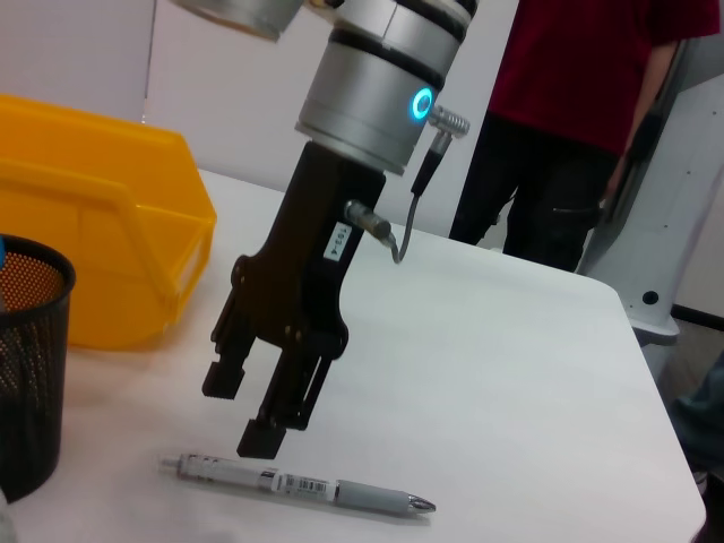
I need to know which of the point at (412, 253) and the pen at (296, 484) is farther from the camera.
The point at (412, 253).
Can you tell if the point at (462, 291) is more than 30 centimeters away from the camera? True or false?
True.
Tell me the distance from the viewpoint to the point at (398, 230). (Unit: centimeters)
80.4 centimeters.
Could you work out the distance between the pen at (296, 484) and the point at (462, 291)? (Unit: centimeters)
35.5 centimeters.
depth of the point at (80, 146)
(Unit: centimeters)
51.1 centimeters.
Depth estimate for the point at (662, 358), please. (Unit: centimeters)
206.6 centimeters.
